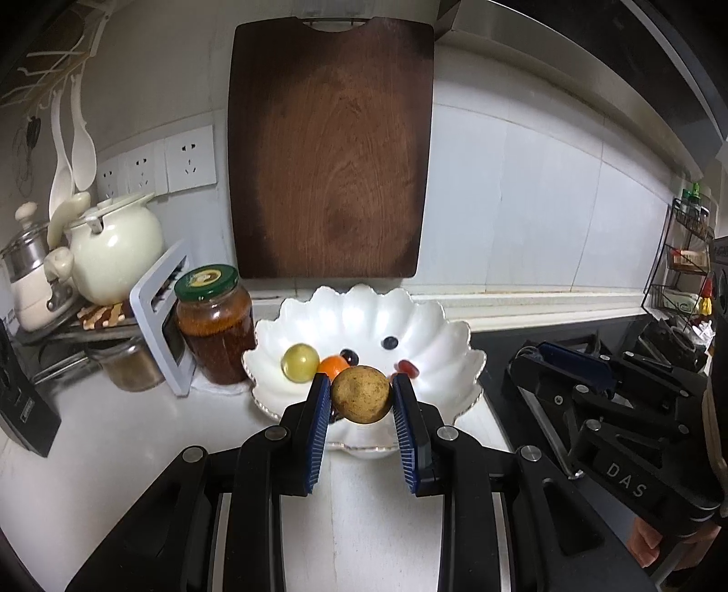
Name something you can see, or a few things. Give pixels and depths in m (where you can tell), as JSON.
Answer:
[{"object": "scalloped white bowl", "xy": [437, 328], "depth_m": 0.398}, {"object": "round tan-brown fruit", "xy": [362, 394], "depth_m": 0.112}, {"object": "red fruit", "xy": [408, 368]}, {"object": "dark wooden cutting board", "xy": [330, 155], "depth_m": 0.319}, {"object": "white countertop", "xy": [114, 433]}, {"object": "cream teapot", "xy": [114, 255]}]

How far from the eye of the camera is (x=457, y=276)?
1.544 feet

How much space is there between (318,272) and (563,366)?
13.35 inches

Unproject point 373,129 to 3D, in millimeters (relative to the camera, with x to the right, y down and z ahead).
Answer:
(16, -229, 305)

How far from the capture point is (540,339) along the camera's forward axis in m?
0.437

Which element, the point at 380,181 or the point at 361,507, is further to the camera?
the point at 380,181

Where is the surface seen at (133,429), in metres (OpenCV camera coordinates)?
(-0.305, 0.162, 0.256)

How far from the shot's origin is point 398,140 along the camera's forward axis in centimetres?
31.4

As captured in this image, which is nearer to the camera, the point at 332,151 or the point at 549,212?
the point at 332,151

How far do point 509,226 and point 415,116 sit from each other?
0.252 meters

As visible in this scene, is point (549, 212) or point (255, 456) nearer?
point (255, 456)

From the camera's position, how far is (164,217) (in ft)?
1.161

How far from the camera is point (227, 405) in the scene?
31.9cm

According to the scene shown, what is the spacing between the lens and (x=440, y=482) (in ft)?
0.204

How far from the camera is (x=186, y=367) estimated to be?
1.071ft

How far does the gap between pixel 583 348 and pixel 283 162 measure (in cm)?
53.2

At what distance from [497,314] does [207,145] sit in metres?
0.581

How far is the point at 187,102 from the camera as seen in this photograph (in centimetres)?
26.2
